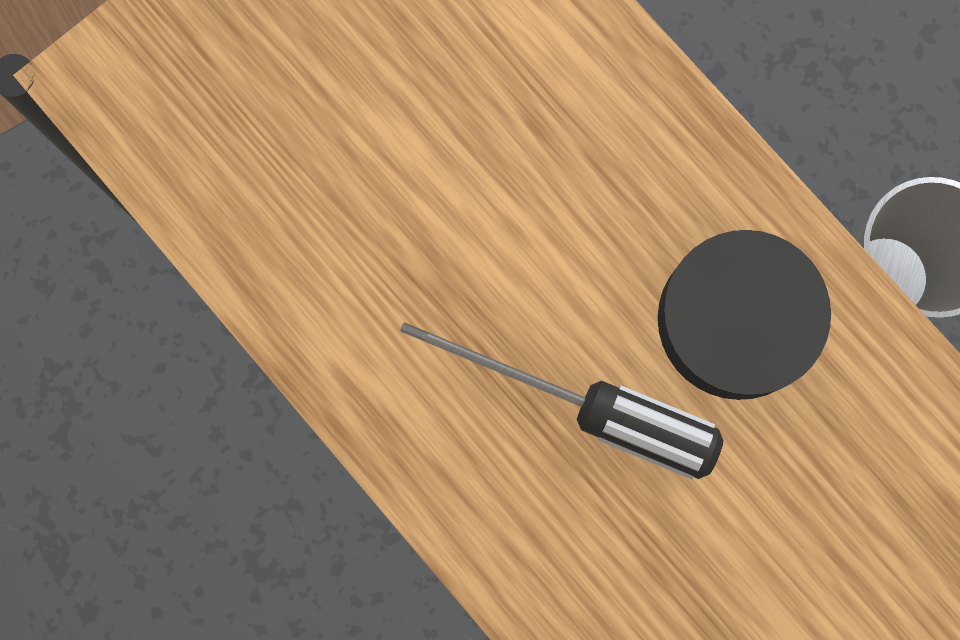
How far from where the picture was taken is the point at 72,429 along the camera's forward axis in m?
0.84

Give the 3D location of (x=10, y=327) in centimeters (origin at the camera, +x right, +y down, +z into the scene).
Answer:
(-27.5, 0.4, 84.6)

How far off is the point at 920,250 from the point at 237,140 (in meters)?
0.46

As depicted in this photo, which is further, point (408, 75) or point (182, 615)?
point (182, 615)

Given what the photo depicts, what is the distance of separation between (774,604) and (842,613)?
2.5cm

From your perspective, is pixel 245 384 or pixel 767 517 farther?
pixel 245 384

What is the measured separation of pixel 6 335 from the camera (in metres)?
0.84

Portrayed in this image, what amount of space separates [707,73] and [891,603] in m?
0.43

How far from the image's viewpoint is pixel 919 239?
837mm

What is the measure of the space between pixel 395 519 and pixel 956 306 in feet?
1.25

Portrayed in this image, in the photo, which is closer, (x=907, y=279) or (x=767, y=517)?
(x=767, y=517)

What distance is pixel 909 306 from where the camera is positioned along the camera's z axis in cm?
54.3

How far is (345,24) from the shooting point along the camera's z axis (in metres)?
0.56

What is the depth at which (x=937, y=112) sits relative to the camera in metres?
0.87

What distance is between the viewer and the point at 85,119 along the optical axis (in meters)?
0.55

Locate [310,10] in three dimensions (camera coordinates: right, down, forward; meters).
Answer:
(-0.065, -0.120, 0.559)

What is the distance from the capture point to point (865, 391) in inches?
21.18

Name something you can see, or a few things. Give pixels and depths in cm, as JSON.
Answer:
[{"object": "cup", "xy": [919, 242], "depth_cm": 84.0}]
